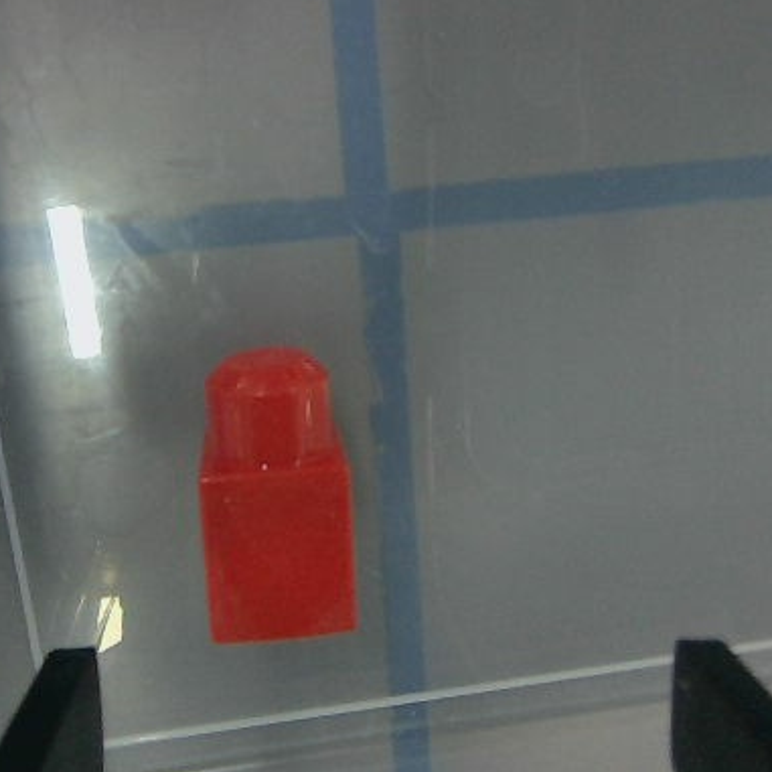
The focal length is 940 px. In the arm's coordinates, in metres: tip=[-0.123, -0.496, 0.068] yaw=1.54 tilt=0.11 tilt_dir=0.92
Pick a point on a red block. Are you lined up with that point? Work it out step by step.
Red block: pixel (276, 475)
Going straight down, the gripper lands at: (354, 579)
Gap right in the picture: about -0.016 m
Gap up in the picture: about 0.023 m
Picture right, in the arm's axes = (cos(yaw), sin(yaw)) = (cos(1.54), sin(1.54)) = (0.031, 1.000)
Picture up, in the arm's axes = (-sin(yaw), cos(yaw)) = (-1.000, 0.031)
Move = gap right * picture right + gap up * picture up = -0.016 * (0.031, 1.000) + 0.023 * (-1.000, 0.031) = (-0.023, -0.015) m
Target = tip + move = (-0.123, -0.496) + (-0.023, -0.015) = (-0.146, -0.511) m
Length of the move = sqrt((-0.023)^2 + (-0.015)^2) = 0.027 m
Lined up (within 0.02 m)? 0.027 >= 0.02, so no
